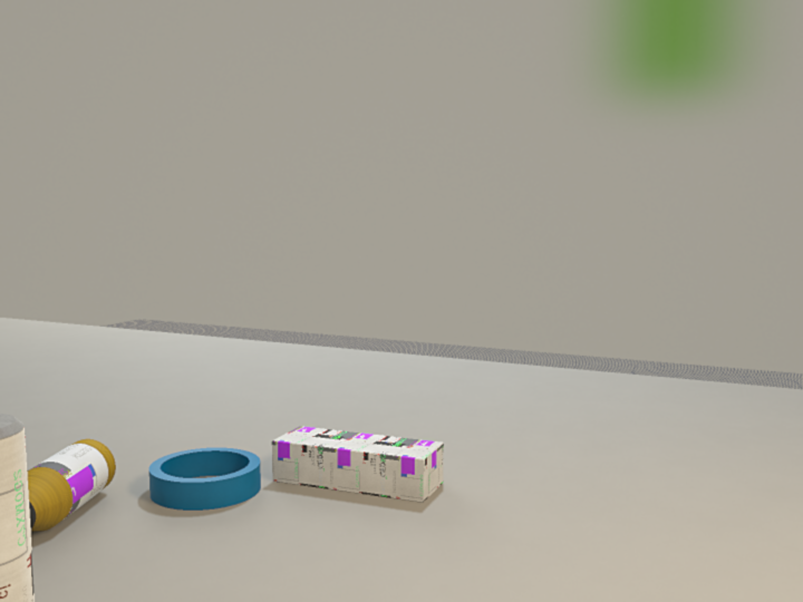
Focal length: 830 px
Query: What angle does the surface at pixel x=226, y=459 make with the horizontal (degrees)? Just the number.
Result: 90
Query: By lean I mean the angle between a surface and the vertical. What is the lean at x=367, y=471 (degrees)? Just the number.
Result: 0
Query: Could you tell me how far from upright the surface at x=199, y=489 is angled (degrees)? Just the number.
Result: 0
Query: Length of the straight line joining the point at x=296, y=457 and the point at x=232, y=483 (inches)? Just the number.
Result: 3
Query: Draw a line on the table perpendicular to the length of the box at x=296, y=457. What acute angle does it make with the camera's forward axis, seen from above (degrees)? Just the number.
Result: 22
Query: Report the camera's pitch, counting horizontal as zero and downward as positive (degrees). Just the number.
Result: 7
